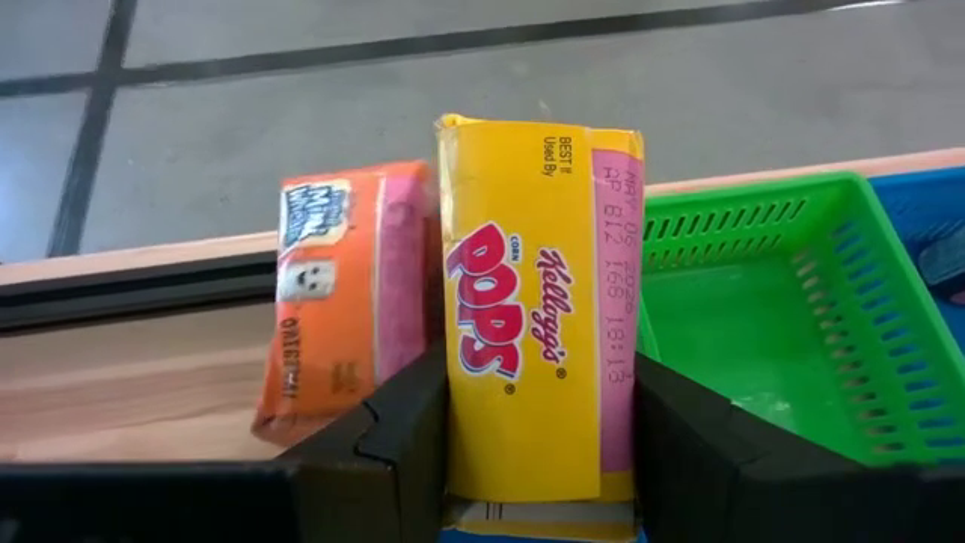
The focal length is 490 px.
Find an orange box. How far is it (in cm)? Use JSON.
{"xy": [349, 287], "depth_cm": 11.4}
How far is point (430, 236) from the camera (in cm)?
12.0
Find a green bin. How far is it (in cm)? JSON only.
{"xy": [754, 325], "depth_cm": 24.0}
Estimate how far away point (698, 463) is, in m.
0.067
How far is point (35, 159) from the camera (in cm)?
129.7
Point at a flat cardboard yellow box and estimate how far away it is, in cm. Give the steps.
Position in the image: (536, 302)
Opposite edges: (447, 328), (635, 328)
Size in pixels = 635 - 447 = 188 px
True size ≈ 3.2 cm
Distance from the camera = focal length × true size / size in pixels = 490 × 3.2 / 188 = 8.3 cm
